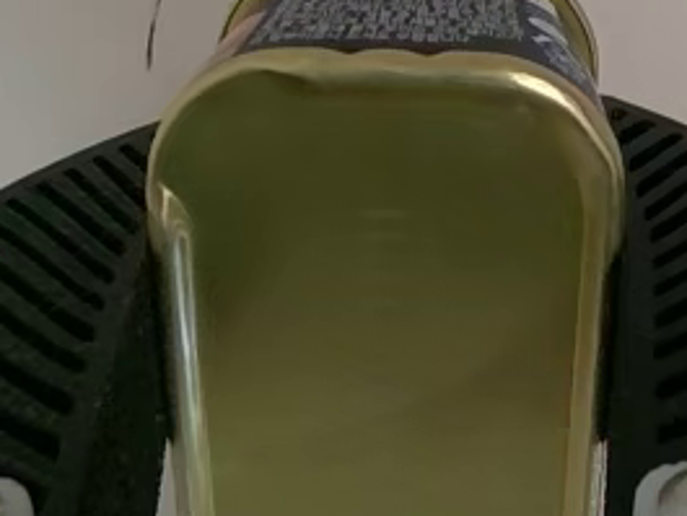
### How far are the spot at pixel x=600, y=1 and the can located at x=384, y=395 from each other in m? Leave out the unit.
0.13

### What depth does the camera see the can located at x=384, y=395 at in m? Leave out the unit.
0.11

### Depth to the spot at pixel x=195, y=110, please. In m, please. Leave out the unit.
0.10

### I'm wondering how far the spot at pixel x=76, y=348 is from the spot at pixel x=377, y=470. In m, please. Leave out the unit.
0.04

